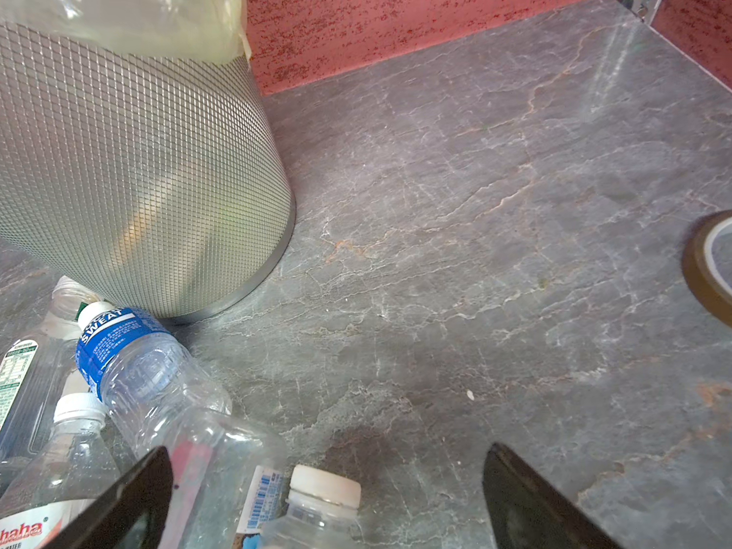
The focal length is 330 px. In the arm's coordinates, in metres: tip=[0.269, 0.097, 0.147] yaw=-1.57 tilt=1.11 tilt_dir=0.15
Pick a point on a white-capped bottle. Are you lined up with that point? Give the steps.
White-capped bottle: pixel (317, 530)
Spot straight below the gripper: (385, 498)
Offset right in the image ≈ -0.030 m
Offset up in the image ≈ -0.015 m
Image right, in the arm's axes = (cos(yaw), sin(yaw)) = (cos(-1.57), sin(-1.57)) = (0.001, -1.000)
Image up, in the arm's axes = (-sin(yaw), cos(yaw)) = (1.000, 0.001)
Move = offset right · image right + offset up · image up = -0.030 · (0.001, -1.000) + (-0.015) · (1.000, 0.001) = (-0.015, 0.030) m
Target = tip + move = (0.269, 0.097) + (-0.015, 0.030) = (0.254, 0.127) m
Length of the move = √((-0.015)² + 0.030²) = 0.034 m
Lined up (within 0.02 m)? 0.034 ≥ 0.02, so no
